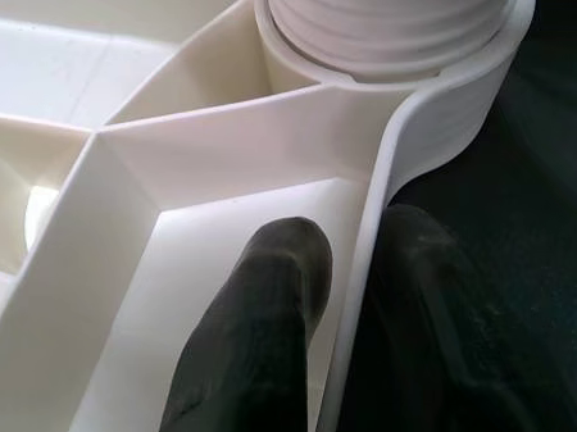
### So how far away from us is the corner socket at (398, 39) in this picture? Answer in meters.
0.090m

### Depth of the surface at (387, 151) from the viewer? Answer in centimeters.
9.4cm

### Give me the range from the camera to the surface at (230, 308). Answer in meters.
0.068m

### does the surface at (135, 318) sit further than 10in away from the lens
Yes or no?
no

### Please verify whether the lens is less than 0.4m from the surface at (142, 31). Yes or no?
yes

